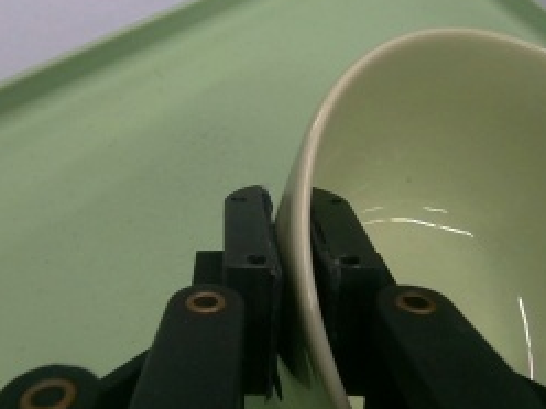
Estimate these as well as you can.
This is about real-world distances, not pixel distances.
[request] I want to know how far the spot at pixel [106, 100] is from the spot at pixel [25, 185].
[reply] Approximately 1.7 in
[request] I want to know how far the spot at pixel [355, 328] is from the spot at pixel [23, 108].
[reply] Approximately 5.3 in
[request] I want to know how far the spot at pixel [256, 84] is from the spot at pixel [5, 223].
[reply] Approximately 4.2 in
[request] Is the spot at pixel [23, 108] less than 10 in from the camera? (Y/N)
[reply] Y
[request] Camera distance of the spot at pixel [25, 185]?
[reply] Approximately 5.6 in
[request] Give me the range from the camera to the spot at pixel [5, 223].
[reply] Approximately 5.3 in
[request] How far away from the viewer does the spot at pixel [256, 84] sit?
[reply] Approximately 7.6 in
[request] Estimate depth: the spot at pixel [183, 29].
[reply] Approximately 7.5 in
